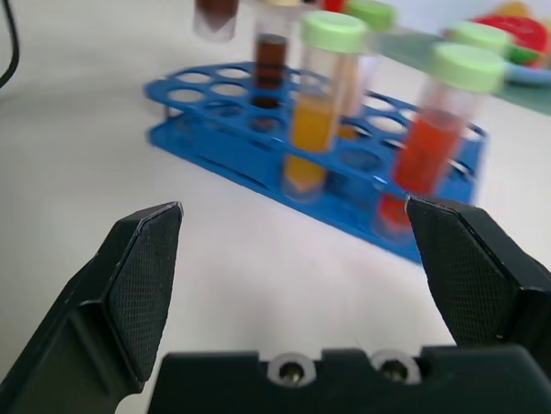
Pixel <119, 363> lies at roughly 6.5 centimeters from the camera.
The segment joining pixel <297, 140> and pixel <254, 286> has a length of 9.5 centimeters.
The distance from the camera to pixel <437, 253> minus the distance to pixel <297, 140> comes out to -14.2 centimeters.
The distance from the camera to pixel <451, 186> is 21.6 centimeters.
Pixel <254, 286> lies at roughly 19.6 centimeters from the camera.
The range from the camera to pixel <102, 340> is 6.2 centimeters.
